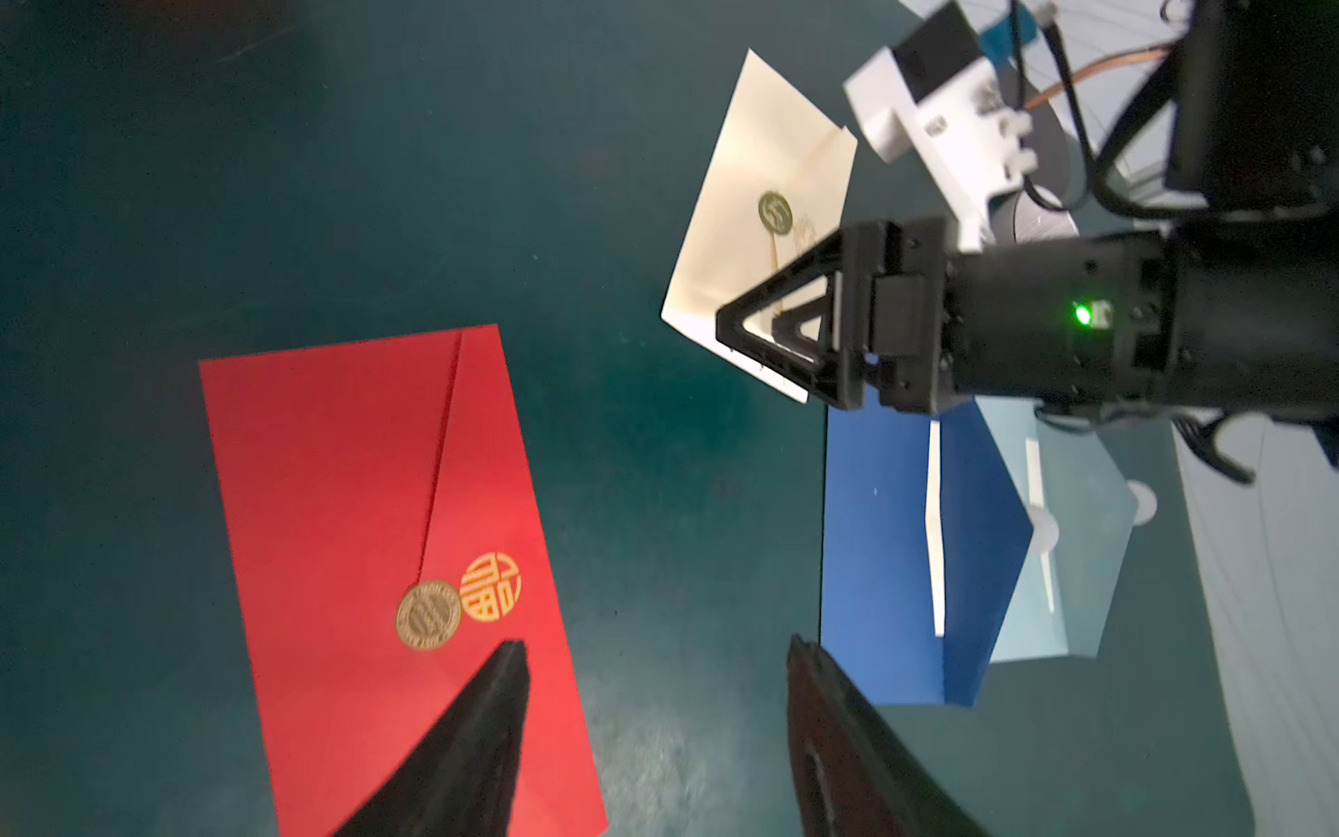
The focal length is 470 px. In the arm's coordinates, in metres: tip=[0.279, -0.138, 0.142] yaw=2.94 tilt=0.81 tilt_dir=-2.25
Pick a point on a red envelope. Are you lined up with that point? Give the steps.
Red envelope: pixel (347, 507)
Spot straight below the gripper: (532, 589)
Gap right in the picture ≈ -0.075 m
Gap up in the picture ≈ 0.033 m
Picture right, in the arm's axes = (cos(yaw), sin(yaw)) = (cos(2.94), sin(2.94)) = (-0.980, 0.200)
Picture up, in the arm's axes = (-sin(yaw), cos(yaw)) = (-0.200, -0.980)
Move = gap right · picture right + gap up · picture up = -0.075 · (-0.980, 0.200) + 0.033 · (-0.200, -0.980) = (0.067, -0.047) m
Target = tip + move = (0.279, -0.138) + (0.067, -0.047) = (0.346, -0.185) m
Length of the move = √(0.067² + (-0.047)²) = 0.082 m
Lined up (within 0.02 m)? 0.082 ≥ 0.02, so no
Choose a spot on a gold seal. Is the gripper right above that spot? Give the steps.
Gold seal: pixel (428, 614)
Spot straight below the gripper: (532, 589)
Gap right in the picture ≈ -0.041 m
Gap up in the picture ≈ -0.007 m
Picture right, in the arm's axes = (cos(yaw), sin(yaw)) = (cos(2.94), sin(2.94)) = (-0.980, 0.200)
Picture up, in the arm's axes = (-sin(yaw), cos(yaw)) = (-0.200, -0.980)
Move = gap right · picture right + gap up · picture up = -0.041 · (-0.980, 0.200) + (-0.007) · (-0.200, -0.980) = (0.042, -0.001) m
Target = tip + move = (0.279, -0.138) + (0.042, -0.001) = (0.321, -0.139) m
Length of the move = √(0.042² + (-0.001)²) = 0.042 m
Lined up (within 0.02 m)? 0.042 ≥ 0.02, so no
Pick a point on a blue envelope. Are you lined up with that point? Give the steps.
Blue envelope: pixel (876, 551)
Spot straight below the gripper: (532, 589)
Gap right in the picture ≈ 0.219 m
Gap up in the picture ≈ 0.010 m
Picture right, in the arm's axes = (cos(yaw), sin(yaw)) = (cos(2.94), sin(2.94)) = (-0.980, 0.200)
Picture up, in the arm's axes = (-sin(yaw), cos(yaw)) = (-0.200, -0.980)
Move = gap right · picture right + gap up · picture up = 0.219 · (-0.980, 0.200) + 0.010 · (-0.200, -0.980) = (-0.217, 0.034) m
Target = tip + move = (0.279, -0.138) + (-0.217, 0.034) = (0.062, -0.104) m
Length of the move = √((-0.217)² + 0.034²) = 0.220 m
Lined up (within 0.02 m)? 0.220 ≥ 0.02, so no
